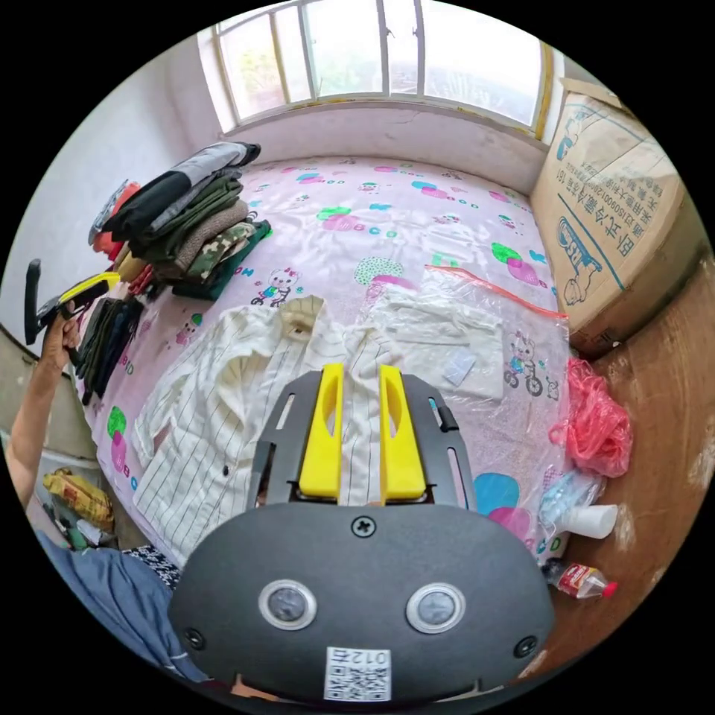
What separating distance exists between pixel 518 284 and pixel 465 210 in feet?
1.628

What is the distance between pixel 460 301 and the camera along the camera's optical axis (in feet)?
1.749

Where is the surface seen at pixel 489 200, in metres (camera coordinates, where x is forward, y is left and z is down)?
(0.834, -0.743, -0.925)

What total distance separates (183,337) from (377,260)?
0.701m

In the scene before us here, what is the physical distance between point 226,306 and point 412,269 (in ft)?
2.003

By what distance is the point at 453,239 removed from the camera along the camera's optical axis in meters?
0.666

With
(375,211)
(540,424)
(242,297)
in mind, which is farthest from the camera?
(375,211)

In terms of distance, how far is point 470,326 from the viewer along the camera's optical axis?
501 millimetres

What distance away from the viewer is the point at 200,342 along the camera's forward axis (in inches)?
19.88

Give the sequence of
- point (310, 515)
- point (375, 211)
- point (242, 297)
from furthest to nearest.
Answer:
point (375, 211)
point (242, 297)
point (310, 515)

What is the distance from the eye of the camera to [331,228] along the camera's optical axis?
0.718 metres

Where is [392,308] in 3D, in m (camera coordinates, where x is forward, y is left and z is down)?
(0.530, -0.085, -0.142)

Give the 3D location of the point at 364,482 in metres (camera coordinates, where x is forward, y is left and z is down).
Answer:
(0.353, -0.010, 0.220)

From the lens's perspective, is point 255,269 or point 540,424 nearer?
point 540,424

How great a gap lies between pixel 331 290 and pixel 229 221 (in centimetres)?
42.6

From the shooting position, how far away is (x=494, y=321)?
1.671ft

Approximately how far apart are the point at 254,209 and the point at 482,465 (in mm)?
1434

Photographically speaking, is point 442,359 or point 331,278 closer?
point 442,359

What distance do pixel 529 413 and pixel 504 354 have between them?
169 millimetres

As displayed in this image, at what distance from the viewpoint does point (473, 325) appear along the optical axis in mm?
502

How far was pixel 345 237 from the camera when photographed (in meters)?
0.687

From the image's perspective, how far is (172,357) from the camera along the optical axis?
1.739ft

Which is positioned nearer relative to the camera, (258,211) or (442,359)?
(442,359)
